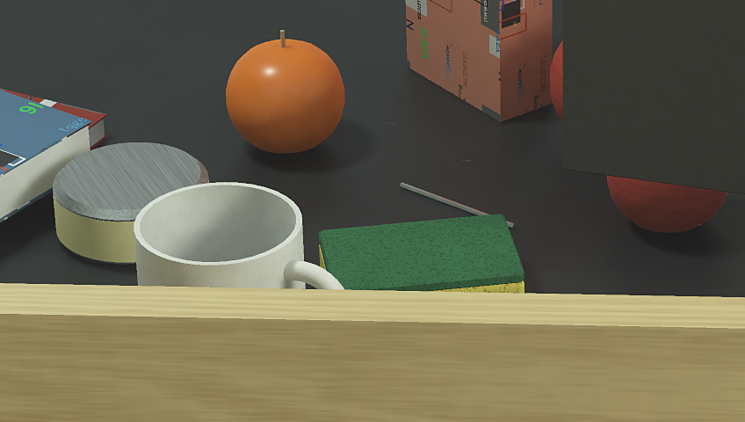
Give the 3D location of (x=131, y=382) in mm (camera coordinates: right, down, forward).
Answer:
(-82, 58, 1072)

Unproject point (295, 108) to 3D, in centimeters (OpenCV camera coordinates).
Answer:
(-4.3, -5.7, 177.1)

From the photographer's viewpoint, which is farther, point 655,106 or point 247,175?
point 247,175

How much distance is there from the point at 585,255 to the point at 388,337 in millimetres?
653

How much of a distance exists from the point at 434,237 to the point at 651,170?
132mm

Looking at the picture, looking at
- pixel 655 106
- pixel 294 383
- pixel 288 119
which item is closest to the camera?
pixel 294 383

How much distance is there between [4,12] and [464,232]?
44.4cm

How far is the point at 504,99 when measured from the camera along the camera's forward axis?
5.997ft

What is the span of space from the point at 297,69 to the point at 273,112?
0.028 meters

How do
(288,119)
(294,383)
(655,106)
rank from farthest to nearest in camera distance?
(288,119) → (655,106) → (294,383)

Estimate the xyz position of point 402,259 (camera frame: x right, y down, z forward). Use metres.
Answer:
(0.016, 0.025, 1.643)

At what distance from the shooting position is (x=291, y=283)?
61.78 inches

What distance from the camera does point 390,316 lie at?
41.50 inches

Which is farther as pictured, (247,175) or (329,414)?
(247,175)

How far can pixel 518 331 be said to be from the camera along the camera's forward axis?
1049 millimetres

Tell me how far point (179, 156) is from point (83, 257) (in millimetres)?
80

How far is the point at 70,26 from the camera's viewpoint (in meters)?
1.963

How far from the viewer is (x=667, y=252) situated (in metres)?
1.697

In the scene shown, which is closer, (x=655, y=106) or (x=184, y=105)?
(x=655, y=106)

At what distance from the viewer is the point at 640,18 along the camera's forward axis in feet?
5.107

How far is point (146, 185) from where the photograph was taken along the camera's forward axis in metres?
1.707

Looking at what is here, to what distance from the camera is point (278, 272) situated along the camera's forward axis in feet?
5.109

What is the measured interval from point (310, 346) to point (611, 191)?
26.29 inches
